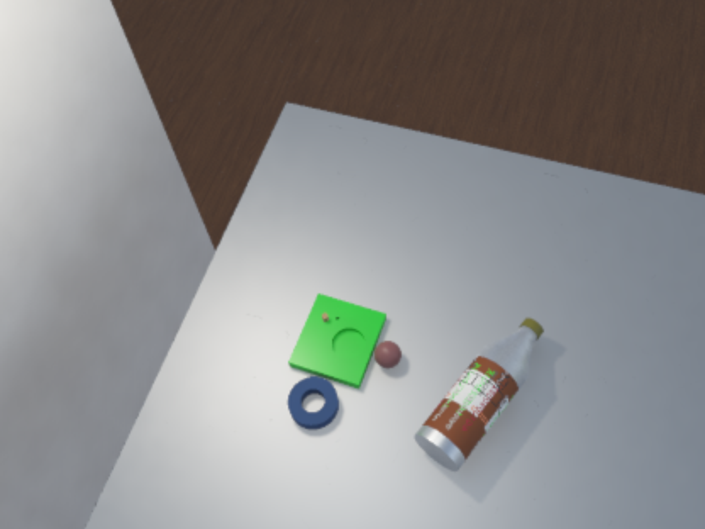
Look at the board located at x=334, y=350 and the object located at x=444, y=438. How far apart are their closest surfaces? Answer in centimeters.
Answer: 10.6 cm
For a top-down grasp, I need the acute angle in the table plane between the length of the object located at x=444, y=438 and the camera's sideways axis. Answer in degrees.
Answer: 50°
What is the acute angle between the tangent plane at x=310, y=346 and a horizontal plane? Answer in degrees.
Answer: 0°
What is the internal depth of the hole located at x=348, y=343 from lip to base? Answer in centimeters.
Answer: 0.8 cm
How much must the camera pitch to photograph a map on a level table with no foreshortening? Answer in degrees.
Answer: 29°
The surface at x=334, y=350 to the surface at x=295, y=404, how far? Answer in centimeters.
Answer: 9.5 cm
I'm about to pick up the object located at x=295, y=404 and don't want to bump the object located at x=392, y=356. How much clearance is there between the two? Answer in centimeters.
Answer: 6.6 cm
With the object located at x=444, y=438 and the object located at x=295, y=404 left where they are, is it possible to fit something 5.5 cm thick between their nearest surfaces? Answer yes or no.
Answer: yes
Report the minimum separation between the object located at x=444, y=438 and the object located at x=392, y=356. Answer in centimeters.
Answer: 8.2 cm
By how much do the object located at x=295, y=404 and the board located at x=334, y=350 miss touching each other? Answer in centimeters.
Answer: 0.7 cm
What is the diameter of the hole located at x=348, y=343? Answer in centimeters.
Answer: 4.6 cm
